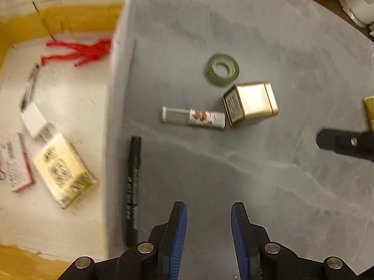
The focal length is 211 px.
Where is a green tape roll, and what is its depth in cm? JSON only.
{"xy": [223, 68], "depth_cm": 29.0}
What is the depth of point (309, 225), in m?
0.306
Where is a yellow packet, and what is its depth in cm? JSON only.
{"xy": [64, 173], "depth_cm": 20.4}
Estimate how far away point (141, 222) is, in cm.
23.9
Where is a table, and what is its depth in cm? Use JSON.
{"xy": [276, 24], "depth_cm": 33.3}
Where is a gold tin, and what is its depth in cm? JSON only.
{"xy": [251, 103], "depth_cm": 23.6}
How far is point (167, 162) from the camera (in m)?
0.257
